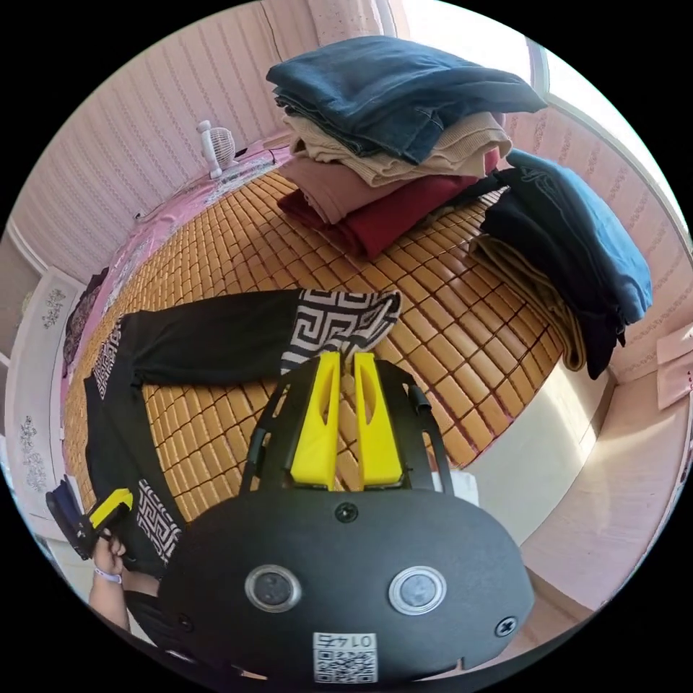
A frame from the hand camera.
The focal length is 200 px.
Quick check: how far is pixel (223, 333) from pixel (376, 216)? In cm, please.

about 25.7 centimetres

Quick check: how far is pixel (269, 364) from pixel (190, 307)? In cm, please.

about 20.7 centimetres

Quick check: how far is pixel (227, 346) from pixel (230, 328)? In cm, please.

about 2.6 centimetres

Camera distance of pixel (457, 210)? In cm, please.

about 27.7 centimetres

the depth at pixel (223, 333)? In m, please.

about 0.252 metres

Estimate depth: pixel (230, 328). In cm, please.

about 25.1 centimetres

